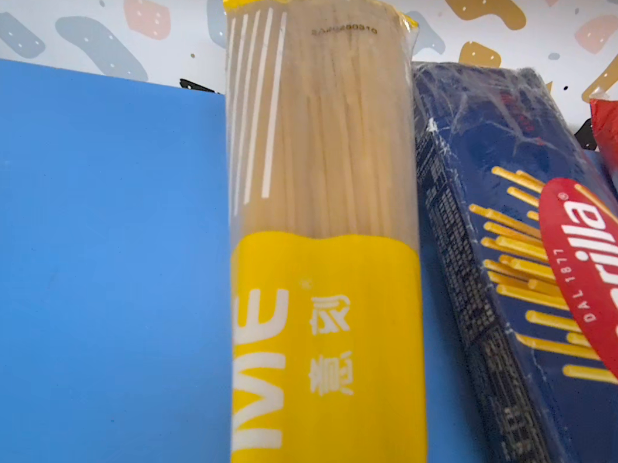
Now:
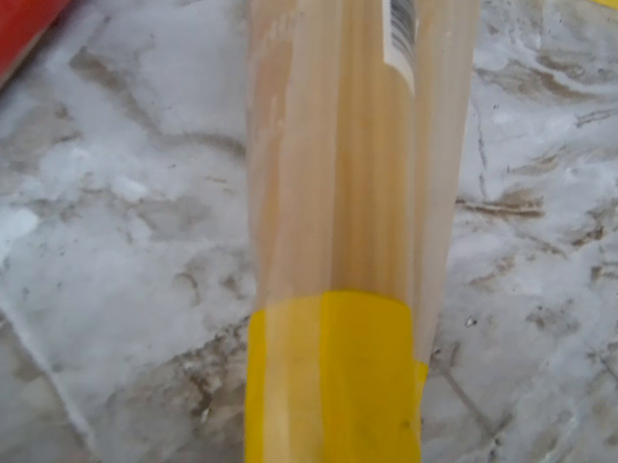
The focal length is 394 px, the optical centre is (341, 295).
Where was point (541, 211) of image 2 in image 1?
out of view
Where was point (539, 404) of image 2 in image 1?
out of view
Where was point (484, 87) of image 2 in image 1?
out of view
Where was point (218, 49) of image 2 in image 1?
out of view
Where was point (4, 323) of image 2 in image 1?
out of view
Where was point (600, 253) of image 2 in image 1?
out of view
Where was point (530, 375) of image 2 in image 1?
out of view
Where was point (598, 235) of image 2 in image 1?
out of view
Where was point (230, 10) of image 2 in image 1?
out of view
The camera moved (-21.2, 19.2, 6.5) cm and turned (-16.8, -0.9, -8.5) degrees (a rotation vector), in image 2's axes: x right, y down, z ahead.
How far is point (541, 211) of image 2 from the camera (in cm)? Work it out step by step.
In image 1: out of view, so can't triangulate
Depth ≈ 15.6 cm
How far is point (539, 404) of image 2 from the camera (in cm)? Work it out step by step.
In image 1: out of view, so can't triangulate
Depth ≈ 13.6 cm
